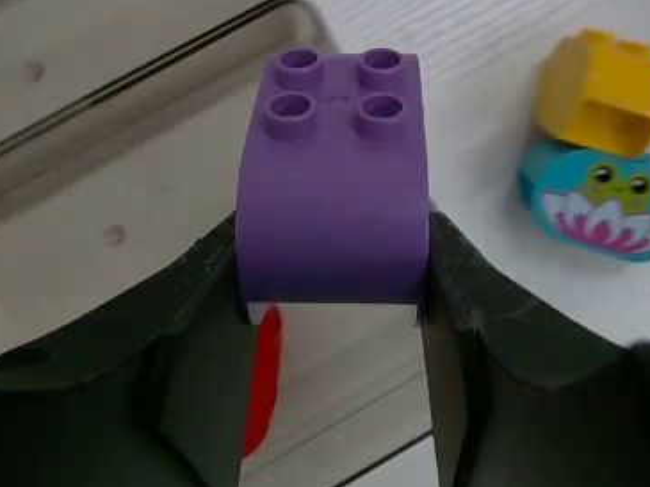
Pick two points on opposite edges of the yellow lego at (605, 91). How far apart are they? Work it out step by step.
Actual size ≈ 4.0 cm
Endpoints: (590, 147), (619, 42)
Apparent size = sqrt((619 - 590)^2 + (147 - 42)^2) = 109 px
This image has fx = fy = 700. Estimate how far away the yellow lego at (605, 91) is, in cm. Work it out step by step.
Distance from the camera = focal length * actual size / apparent size = 700 * 4.0 / 109 = 25.7 cm
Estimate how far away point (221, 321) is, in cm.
10.4
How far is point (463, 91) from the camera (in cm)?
30.6
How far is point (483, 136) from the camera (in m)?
0.305
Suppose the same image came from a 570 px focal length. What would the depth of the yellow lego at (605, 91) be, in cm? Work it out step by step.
Distance from the camera = focal length * actual size / apparent size = 570 * 4.0 / 109 = 20.9 cm
